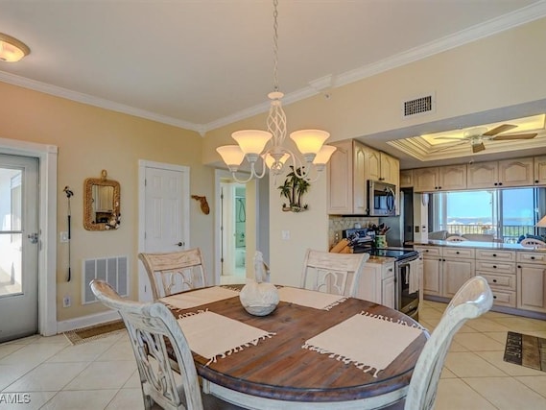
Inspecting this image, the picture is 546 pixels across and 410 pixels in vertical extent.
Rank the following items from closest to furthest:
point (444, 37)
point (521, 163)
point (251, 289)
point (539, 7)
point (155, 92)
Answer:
point (251, 289)
point (539, 7)
point (444, 37)
point (155, 92)
point (521, 163)

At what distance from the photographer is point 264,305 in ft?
5.06

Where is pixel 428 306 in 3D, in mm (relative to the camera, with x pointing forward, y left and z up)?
(4363, -2252, -1475)

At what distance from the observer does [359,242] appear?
150 inches

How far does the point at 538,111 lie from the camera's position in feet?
7.70

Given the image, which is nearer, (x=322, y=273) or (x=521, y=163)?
(x=322, y=273)

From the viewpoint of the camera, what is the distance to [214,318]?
1.54 m

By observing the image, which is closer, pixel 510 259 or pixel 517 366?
pixel 517 366

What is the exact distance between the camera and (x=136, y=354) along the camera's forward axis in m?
1.29

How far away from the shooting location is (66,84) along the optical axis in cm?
326

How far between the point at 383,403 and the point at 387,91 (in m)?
2.65

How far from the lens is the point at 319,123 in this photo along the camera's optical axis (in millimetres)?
3374

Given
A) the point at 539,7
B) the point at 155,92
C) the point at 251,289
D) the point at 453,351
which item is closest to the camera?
the point at 251,289

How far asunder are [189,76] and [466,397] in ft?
12.0

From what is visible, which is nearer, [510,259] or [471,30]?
[471,30]

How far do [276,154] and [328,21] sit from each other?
46.0 inches

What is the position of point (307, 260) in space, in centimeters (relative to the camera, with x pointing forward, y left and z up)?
(239, -27, -44)

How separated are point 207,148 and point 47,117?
6.74ft

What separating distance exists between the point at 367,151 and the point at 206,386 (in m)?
3.02

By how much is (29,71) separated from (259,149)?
2.81m

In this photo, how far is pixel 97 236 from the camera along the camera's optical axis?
3.66 m

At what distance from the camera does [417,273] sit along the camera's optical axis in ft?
12.5

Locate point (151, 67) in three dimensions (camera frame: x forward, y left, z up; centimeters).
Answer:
(289, 118, 133)
